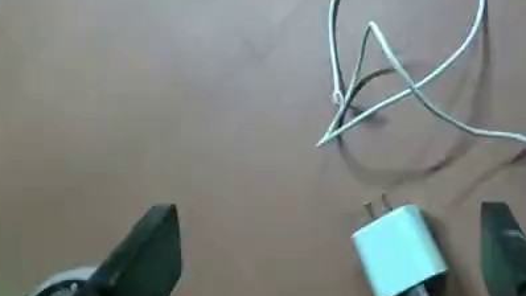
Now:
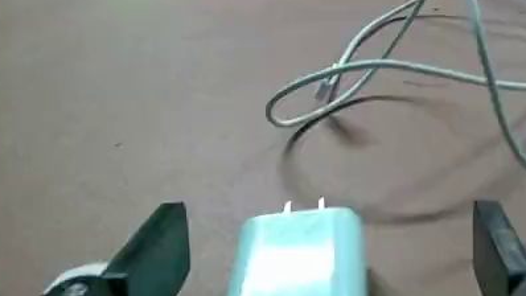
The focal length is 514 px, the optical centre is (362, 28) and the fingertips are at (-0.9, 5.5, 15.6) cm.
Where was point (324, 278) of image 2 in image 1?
[413, 253]
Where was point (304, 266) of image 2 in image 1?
[400, 251]
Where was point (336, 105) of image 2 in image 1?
[350, 93]
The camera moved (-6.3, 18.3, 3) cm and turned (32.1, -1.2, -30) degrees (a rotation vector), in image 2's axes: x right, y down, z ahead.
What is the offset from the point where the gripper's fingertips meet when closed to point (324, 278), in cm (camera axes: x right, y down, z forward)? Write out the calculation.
Same point in image 1: (413, 253)
Lens distortion: small
Corrected for the turn = (413, 253) rotated by (-32.1, 1.2, 30) degrees = (158, 758)
Disparity in y = 758 − 278 = 480 px
Pixels from centre = 758 − 28 = 730 px
Depth = (focal length × move down − pixels from centre × move ahead) ÷ disparity = (514 × 18.3 − 730 × 3) ÷ 480 = (9406.2 − 2190) ÷ 480 = 7216.2 ÷ 480 = 15.0 cm
Right of the camera = (x − centre x) × depth ÷ focal length = (324 − 362) × 15.0 ÷ 514 = -1.1 cm
Down from the camera = (y − centre y) × depth ÷ focal length = (278 − 28) × 15.0 ÷ 514 = 7.3 cm
From the fingertips = (right, down, depth) − fingertips = (-1.1, 7.3, 15.0) − (-0.9, 5.5, 15.6) = (-0.2, 1.8, -0.6) cm
Between the fingers? no
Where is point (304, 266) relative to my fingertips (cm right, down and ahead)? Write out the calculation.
Same point in image 1: (400, 251)
Lens distortion: small
Corrected for the turn = (400, 251) rotated by (-32.1, 1.2, 30) degrees = (143, 739)
Disparity in y = 739 − 266 = 473 px
Pixels from centre = 739 − 28 = 711 px
Depth = (focal length × move down − pixels from centre × move ahead) ÷ disparity = (514 × 18.3 − 711 × 3) ÷ 473 = (9406.2 − 2133) ÷ 473 = 7273.2 ÷ 473 = 15.4 cm
Right of the camera = (x − centre x) × depth ÷ focal length = (304 − 362) × 15.4 ÷ 514 = -1.7 cm
Down from the camera = (y − centre y) × depth ÷ focal length = (266 − 28) × 15.4 ÷ 514 = 7.1 cm
From the fingertips = (right, down, depth) − fingertips = (-1.7, 7.1, 15.4) − (-0.9, 5.5, 15.6) = (-0.8, 1.6, -0.2) cm
Between the fingers? maybe
